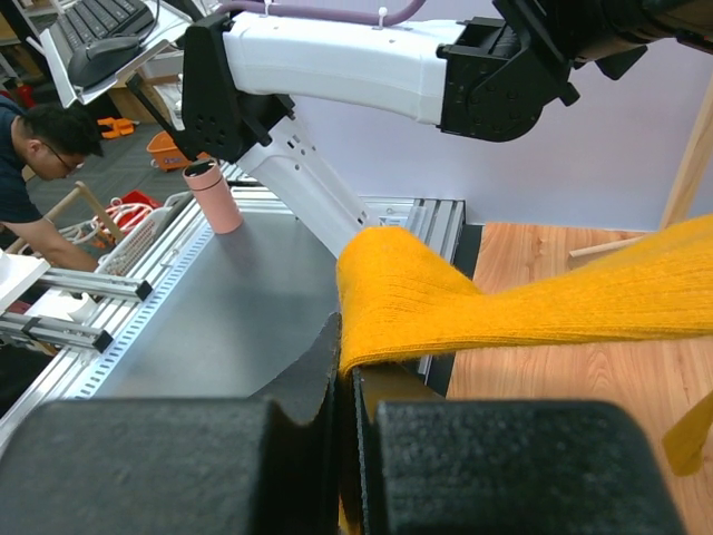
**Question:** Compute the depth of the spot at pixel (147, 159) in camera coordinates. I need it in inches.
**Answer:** 126.6 in.

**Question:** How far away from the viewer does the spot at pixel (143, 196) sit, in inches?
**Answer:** 105.1 in.

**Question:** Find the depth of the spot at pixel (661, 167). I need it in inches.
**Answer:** 24.4 in.

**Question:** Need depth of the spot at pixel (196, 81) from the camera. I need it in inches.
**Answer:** 14.0 in.

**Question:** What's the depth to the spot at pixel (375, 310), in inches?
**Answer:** 4.5 in.

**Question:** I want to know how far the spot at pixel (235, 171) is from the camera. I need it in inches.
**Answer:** 40.3 in.

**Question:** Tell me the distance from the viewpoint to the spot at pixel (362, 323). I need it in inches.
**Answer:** 4.3 in.

